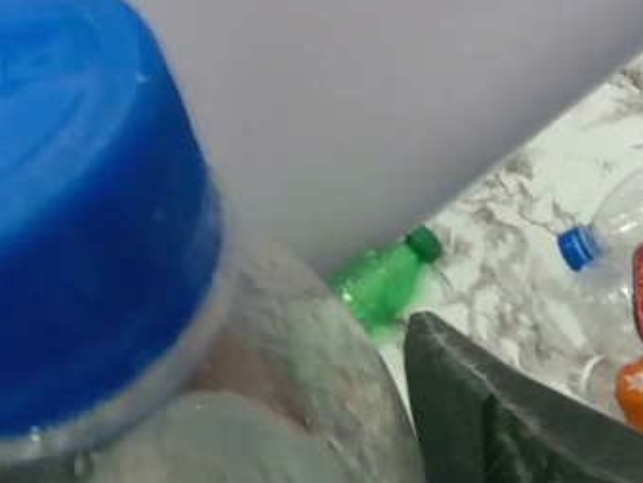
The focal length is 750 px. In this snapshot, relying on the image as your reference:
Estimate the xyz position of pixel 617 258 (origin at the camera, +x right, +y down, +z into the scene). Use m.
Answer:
(0.192, 0.011, 0.502)

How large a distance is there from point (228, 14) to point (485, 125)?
0.889ft

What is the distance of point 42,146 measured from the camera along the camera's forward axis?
0.065m

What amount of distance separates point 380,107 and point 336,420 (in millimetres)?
611

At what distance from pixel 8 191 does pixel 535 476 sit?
0.059m

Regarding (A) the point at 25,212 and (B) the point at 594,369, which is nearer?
(A) the point at 25,212

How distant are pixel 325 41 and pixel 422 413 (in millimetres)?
556

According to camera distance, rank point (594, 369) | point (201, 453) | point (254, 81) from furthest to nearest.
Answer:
point (254, 81) > point (594, 369) > point (201, 453)

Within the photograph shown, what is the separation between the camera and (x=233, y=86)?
0.654 meters

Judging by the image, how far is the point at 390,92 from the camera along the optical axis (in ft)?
2.264

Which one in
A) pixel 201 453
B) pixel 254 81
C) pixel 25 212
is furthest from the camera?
pixel 254 81

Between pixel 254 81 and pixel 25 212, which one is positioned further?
pixel 254 81

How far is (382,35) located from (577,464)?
0.616 metres

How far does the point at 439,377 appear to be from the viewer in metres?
0.120

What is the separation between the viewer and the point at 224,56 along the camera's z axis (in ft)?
2.089

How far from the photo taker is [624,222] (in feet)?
1.684

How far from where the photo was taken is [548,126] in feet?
2.266

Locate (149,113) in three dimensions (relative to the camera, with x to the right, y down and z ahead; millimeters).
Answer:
(-16, -12, 70)

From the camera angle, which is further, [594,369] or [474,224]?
[474,224]

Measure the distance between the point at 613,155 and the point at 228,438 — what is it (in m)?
0.588

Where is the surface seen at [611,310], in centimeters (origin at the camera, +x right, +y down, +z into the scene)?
(18.2, 4.3, 48.6)

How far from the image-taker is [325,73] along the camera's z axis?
0.666m

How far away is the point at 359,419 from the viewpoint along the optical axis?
11.0cm
